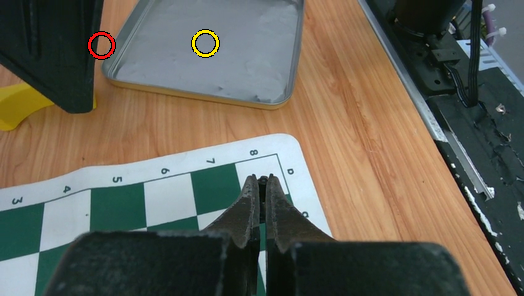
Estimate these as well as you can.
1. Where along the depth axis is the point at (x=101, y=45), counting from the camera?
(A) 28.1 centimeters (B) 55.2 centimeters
(A) 28.1 centimeters
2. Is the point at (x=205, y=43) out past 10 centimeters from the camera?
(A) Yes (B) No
(A) Yes
